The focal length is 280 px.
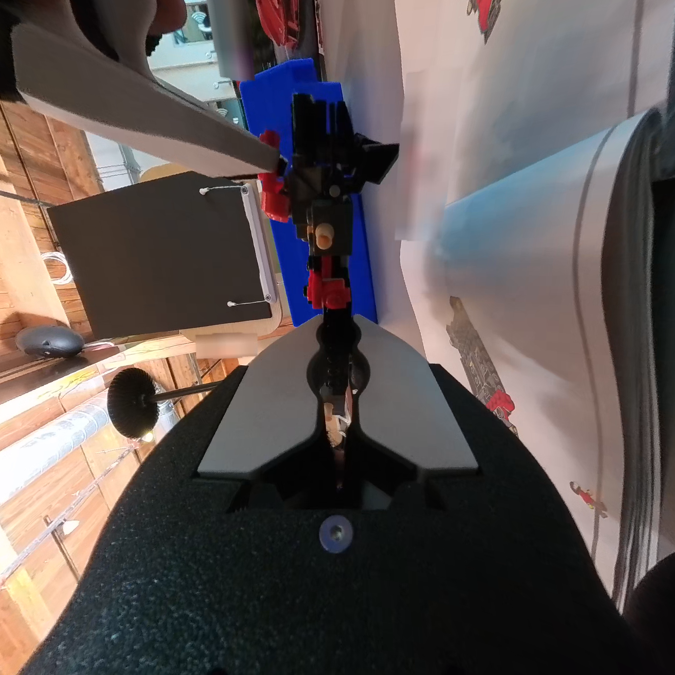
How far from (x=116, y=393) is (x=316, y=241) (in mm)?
1863

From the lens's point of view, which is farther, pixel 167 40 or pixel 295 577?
pixel 167 40

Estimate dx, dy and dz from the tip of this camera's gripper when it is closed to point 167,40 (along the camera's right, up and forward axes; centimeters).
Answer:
(-222.0, 387.7, 356.2)

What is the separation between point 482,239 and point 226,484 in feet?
0.355

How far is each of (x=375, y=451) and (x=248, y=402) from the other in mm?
38

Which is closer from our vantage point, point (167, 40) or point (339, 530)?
point (339, 530)

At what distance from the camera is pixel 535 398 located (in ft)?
0.318

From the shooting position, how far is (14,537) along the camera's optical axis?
220.8 cm

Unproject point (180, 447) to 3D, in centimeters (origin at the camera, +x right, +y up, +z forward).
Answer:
(-3.9, -2.7, 7.0)

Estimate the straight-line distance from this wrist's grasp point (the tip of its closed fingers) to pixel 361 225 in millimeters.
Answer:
225

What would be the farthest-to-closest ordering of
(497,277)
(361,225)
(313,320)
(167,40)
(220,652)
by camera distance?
(167,40) → (361,225) → (313,320) → (497,277) → (220,652)

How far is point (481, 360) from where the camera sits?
0.125 m

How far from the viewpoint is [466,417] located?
0.076 metres

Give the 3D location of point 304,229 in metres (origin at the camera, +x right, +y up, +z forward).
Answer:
(-0.012, 0.040, 0.105)

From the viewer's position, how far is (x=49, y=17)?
2.44 inches

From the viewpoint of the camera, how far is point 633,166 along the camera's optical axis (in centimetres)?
5.3

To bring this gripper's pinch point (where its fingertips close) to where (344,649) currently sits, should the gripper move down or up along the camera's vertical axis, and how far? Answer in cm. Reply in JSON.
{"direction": "down", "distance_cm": 5.1}

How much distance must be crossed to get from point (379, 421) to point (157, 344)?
3.215 metres

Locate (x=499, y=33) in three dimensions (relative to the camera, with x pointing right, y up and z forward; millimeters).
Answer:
(50, 93, 87)

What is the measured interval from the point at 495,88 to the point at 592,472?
12.2 centimetres

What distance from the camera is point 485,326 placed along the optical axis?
115mm

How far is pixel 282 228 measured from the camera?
309 mm

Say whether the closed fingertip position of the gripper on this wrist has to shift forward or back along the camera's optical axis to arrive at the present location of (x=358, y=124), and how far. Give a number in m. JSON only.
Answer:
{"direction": "forward", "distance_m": 0.136}

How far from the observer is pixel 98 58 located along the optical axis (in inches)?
2.47

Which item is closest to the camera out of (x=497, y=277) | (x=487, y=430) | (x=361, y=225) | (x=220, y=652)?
(x=220, y=652)
